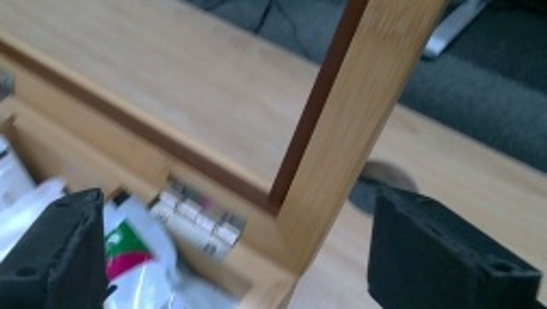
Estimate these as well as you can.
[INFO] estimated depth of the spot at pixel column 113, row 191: 0.188 meters
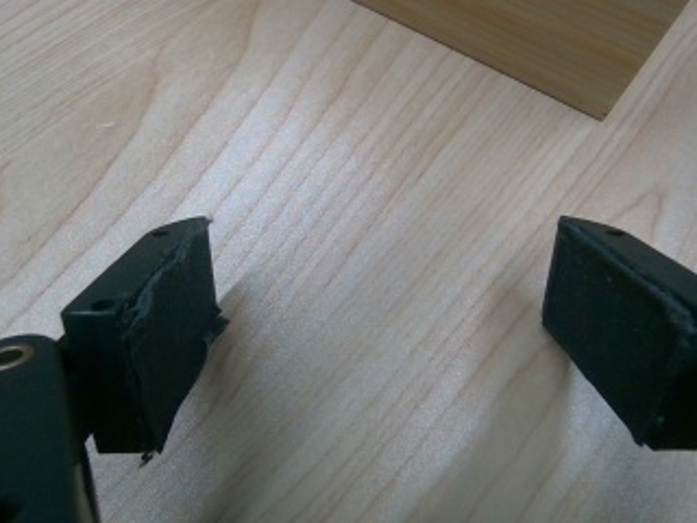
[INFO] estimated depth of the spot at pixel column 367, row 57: 0.136 meters
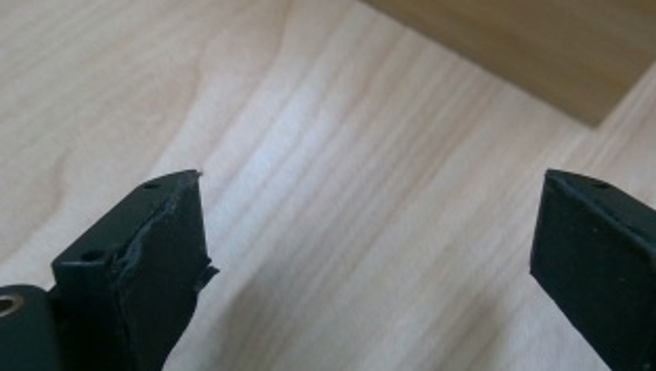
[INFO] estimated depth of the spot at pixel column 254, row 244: 0.119 meters
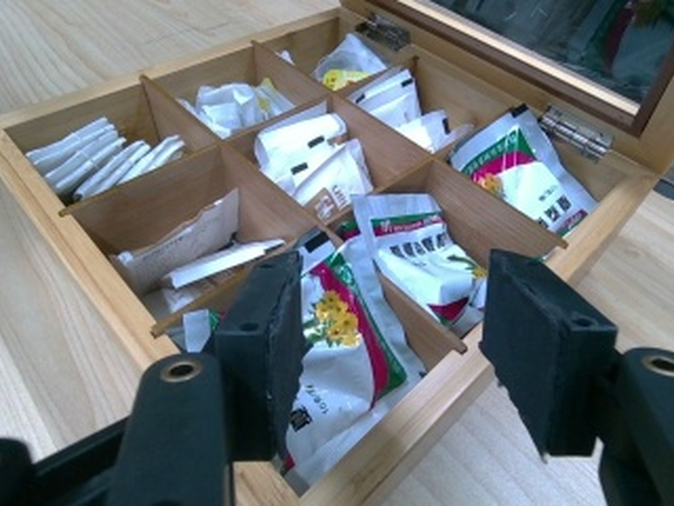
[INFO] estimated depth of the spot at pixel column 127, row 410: 0.207 meters
